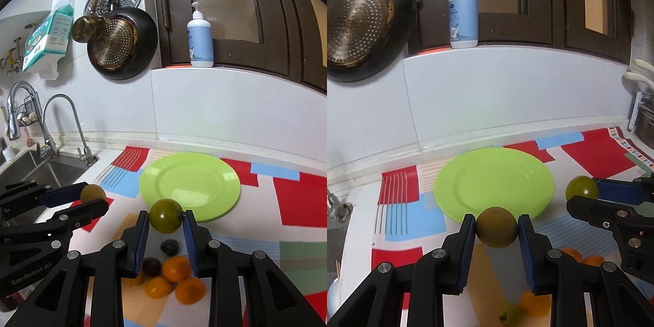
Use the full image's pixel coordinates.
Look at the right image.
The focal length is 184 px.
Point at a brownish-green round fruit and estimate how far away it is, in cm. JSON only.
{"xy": [496, 227], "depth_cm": 10.6}
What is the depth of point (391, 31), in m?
0.195
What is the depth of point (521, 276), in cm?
20.7
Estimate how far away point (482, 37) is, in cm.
33.6
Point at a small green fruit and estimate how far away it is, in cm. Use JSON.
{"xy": [509, 313], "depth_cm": 14.9}
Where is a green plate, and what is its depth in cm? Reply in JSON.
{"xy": [469, 179], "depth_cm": 35.3}
